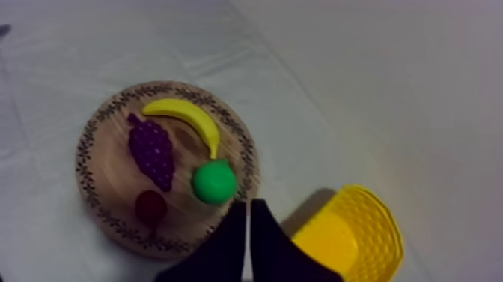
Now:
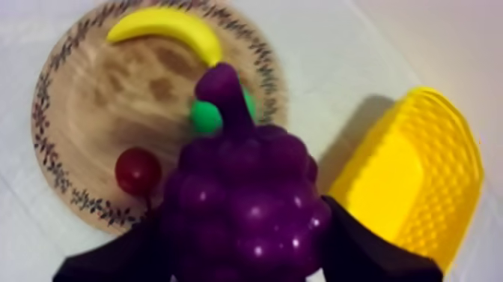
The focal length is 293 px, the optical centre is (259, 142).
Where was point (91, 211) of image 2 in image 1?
[110, 225]
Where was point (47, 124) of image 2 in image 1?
[88, 157]
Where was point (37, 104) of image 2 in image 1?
[83, 141]
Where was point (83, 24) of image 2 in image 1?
[125, 95]
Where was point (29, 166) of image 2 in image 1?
[69, 182]
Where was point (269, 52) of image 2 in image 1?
[252, 147]
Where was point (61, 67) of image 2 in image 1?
[105, 121]
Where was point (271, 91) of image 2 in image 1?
[249, 174]
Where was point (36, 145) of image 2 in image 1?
[77, 169]
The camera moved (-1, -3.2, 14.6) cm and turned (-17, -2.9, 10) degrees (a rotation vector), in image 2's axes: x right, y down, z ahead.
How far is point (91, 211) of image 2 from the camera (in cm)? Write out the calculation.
In image 1: (110, 225)
Lens distortion: too large to triangulate
Estimated depth ≈ 26.4 cm
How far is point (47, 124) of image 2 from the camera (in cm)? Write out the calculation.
In image 1: (88, 157)
Lens distortion: too large to triangulate
Estimated depth ≈ 27.0 cm
